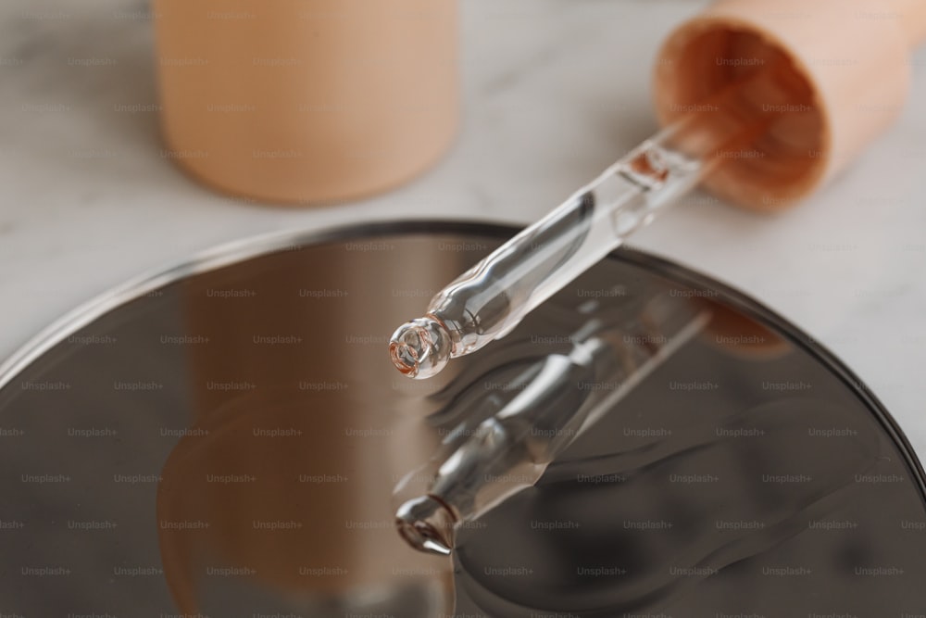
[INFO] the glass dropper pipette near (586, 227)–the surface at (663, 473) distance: 1.1 inches
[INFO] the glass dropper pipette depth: 7.6 inches
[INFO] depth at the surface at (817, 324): 8.0 inches
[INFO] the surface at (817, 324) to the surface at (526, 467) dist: 1.6 inches
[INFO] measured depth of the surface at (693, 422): 7.3 inches
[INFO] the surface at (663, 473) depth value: 7.1 inches
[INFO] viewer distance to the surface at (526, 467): 7.1 inches
